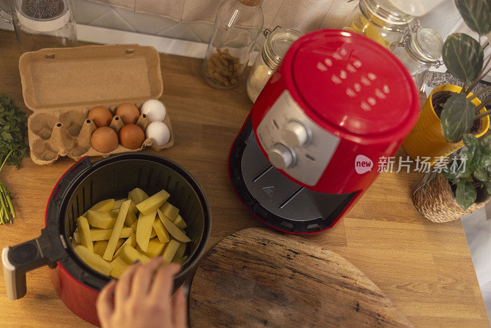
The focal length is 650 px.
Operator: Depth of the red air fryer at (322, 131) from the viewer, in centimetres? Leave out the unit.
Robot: 85.1
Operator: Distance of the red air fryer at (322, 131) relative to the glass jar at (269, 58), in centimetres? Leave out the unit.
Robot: 29.7
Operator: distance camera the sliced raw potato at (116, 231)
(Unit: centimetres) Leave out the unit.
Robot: 94.4
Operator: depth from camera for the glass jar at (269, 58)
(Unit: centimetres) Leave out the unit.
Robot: 110.7
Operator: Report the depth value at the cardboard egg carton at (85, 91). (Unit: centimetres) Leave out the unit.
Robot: 108.6
